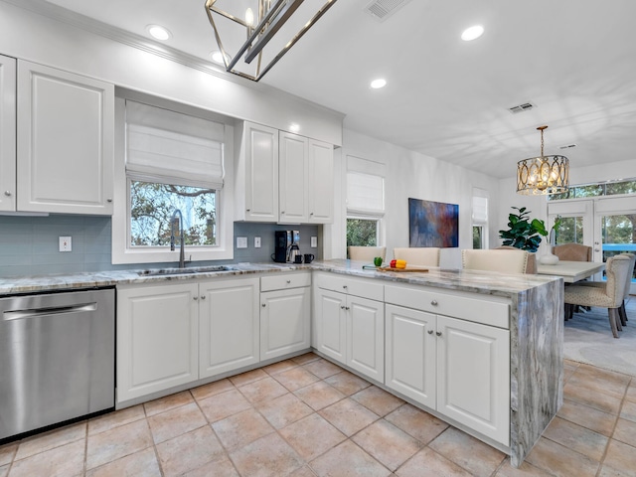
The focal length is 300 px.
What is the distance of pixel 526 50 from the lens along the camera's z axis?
7.72 feet

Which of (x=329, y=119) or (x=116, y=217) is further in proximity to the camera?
(x=329, y=119)

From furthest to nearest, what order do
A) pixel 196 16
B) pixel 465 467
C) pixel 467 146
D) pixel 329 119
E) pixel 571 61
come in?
pixel 467 146 > pixel 329 119 > pixel 571 61 > pixel 196 16 > pixel 465 467

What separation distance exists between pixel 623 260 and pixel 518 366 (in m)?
3.11

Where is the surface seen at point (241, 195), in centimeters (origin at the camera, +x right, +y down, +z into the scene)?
(-72, -41, 287)

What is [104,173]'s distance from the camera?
7.09ft

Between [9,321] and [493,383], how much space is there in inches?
105

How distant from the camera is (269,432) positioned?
5.95ft

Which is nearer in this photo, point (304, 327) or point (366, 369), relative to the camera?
point (366, 369)

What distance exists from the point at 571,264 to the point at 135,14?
18.1 feet

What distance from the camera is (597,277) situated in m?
6.26

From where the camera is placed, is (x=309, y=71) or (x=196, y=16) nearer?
(x=196, y=16)

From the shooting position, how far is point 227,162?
9.90ft

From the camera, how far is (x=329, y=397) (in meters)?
2.20

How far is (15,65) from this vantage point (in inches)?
73.7

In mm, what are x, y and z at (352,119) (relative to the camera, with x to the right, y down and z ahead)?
(429, -1485, 3781)

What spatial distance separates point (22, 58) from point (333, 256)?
10.1 feet

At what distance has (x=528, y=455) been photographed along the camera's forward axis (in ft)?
5.29

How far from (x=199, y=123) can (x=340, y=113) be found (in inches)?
63.3

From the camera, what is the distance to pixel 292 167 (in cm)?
316

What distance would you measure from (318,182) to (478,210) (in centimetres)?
474

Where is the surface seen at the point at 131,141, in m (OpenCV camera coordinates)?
(-1.56, -0.81, 2.52)

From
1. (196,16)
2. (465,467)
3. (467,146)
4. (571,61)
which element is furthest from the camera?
(467,146)
